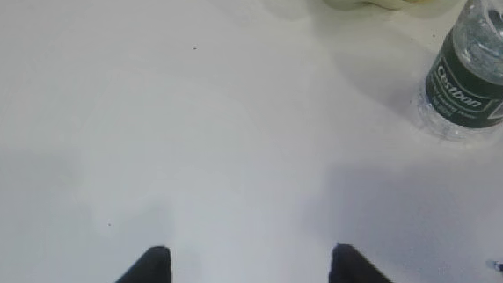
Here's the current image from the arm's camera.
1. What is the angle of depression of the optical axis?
Approximately 66 degrees.
